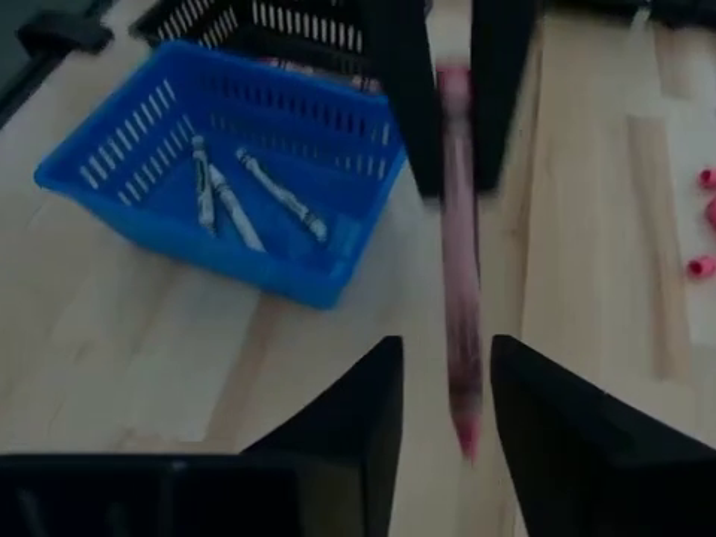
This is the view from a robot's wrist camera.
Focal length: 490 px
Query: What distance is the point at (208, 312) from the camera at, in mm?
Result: 257 mm
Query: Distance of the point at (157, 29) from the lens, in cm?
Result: 30.5 cm
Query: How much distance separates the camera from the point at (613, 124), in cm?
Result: 33.0 cm
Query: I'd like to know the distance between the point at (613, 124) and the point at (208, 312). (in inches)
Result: 11.7 in
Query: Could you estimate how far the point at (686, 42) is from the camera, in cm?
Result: 38.2 cm
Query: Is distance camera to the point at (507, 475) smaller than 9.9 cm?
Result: no
